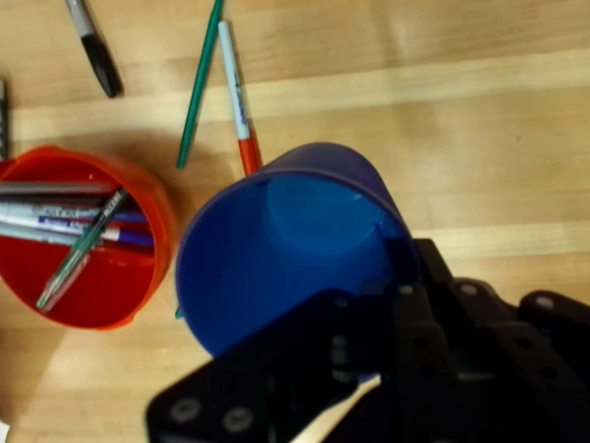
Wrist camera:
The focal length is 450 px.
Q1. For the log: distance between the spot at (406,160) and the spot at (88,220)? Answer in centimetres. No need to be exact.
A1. 26 cm

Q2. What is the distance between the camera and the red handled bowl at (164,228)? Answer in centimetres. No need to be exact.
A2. 34 cm

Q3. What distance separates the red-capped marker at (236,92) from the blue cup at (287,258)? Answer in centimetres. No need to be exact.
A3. 19 cm

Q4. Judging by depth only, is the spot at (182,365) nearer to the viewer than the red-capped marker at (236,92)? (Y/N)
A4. N

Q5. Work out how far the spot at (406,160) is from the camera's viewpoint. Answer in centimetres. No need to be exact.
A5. 36 cm

